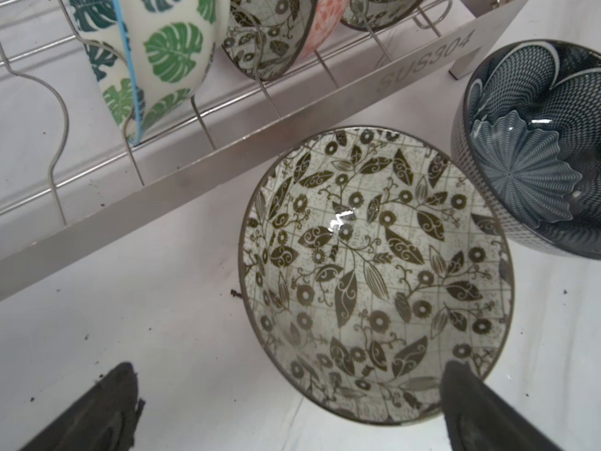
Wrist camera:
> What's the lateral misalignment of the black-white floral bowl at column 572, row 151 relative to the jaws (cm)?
17.6 to the right
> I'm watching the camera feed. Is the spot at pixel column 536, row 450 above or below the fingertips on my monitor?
below
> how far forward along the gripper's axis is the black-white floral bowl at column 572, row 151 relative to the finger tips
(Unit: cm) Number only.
12.1
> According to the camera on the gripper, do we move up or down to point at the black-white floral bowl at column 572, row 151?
up
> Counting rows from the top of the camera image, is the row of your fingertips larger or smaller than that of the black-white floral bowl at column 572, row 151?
larger
